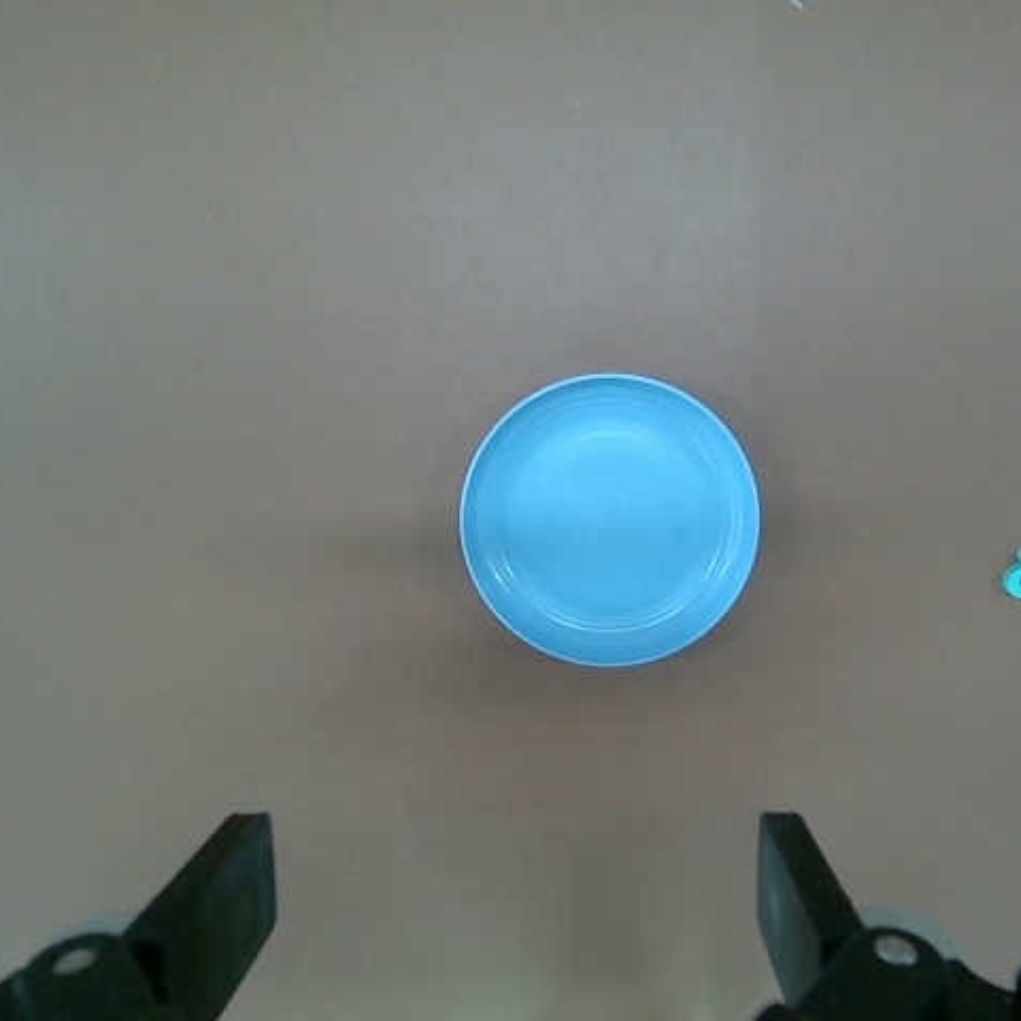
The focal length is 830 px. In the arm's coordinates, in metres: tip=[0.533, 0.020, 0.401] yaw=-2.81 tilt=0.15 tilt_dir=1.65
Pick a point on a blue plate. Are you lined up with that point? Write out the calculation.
Blue plate: pixel (609, 505)
Going straight down, the gripper lands at: (576, 475)
Error right in the picture ≈ 0.022 m
Error up in the picture ≈ -0.020 m
Picture right, in the arm's axes = (cos(yaw), sin(yaw)) = (cos(-2.81), sin(-2.81)) = (-0.946, -0.326)
Picture up, in the arm's axes = (-sin(yaw), cos(yaw)) = (0.326, -0.946)
Move = error right · picture right + error up · picture up = 0.022 · (-0.946, -0.326) + (-0.020) · (0.326, -0.946) = (-0.027, 0.012) m
New position = tip + move = (0.533, 0.020) + (-0.027, 0.012) = (0.506, 0.032) m
Length of the move = √((-0.027)² + 0.012²) = 0.030 m
Lined up (within 0.02 m)? 0.030 ≥ 0.02, so no
